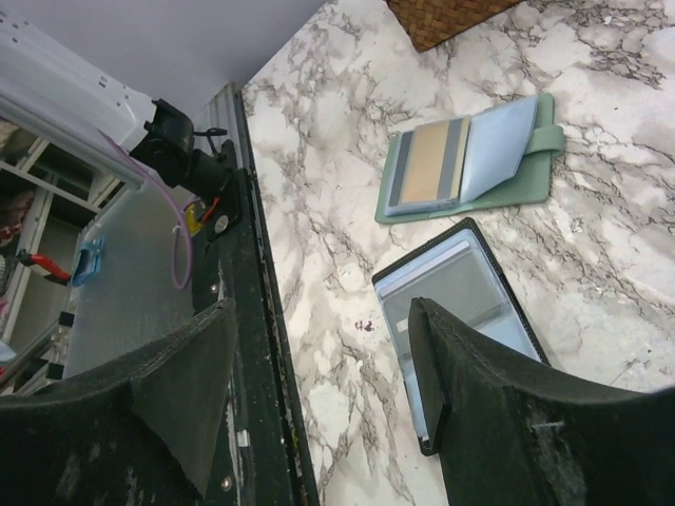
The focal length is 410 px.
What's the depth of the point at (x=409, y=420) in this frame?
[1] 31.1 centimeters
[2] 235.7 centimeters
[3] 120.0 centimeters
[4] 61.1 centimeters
[1]
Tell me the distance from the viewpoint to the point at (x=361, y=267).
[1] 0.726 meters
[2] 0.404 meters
[2]
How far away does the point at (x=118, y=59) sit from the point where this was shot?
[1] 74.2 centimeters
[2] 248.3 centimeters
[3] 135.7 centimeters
[1]
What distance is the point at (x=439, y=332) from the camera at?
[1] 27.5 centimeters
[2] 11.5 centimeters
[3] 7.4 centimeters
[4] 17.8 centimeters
[2]
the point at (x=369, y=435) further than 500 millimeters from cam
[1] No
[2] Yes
[1]
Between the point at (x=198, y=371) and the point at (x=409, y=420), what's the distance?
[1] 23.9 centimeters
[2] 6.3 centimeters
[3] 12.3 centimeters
[1]
